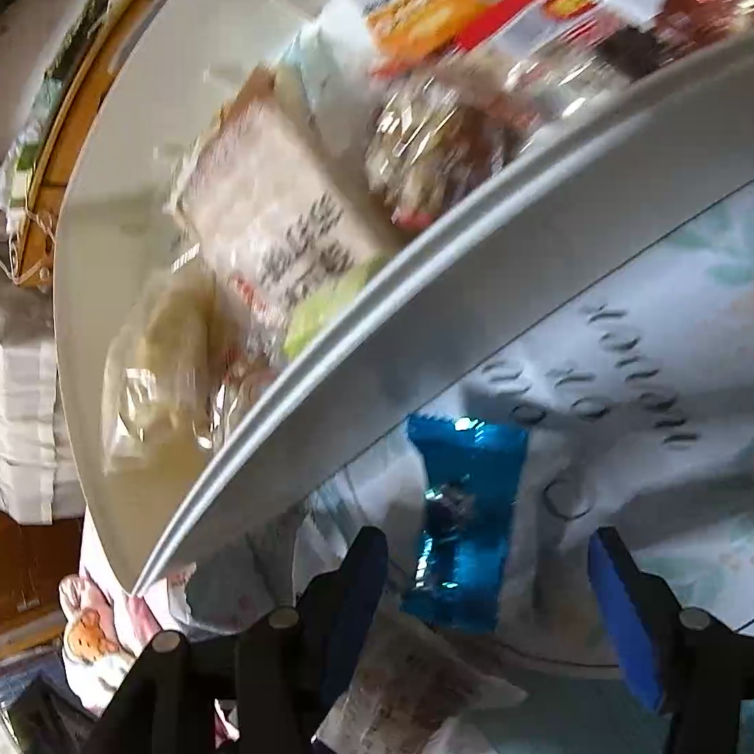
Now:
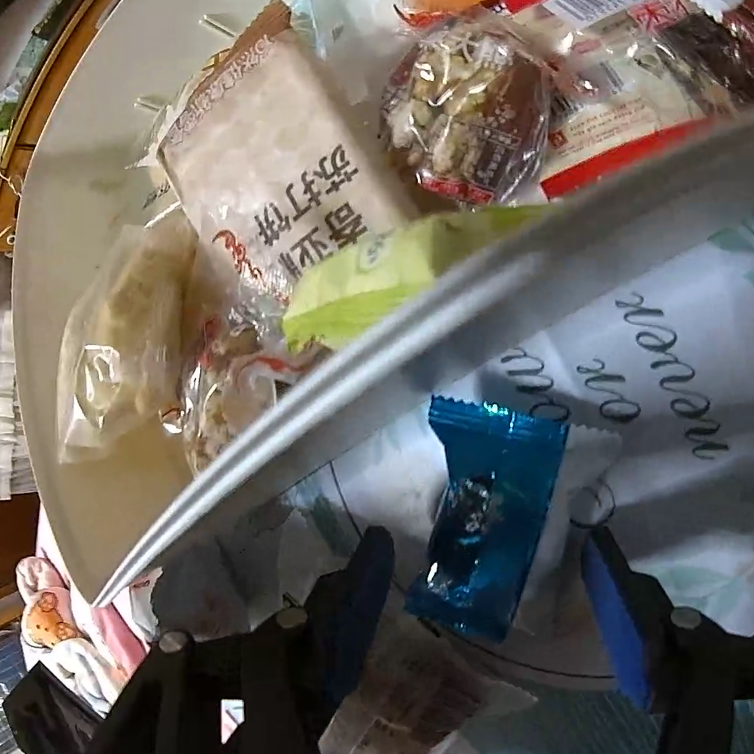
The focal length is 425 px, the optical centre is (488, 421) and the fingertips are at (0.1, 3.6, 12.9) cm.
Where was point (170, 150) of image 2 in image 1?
[187, 203]
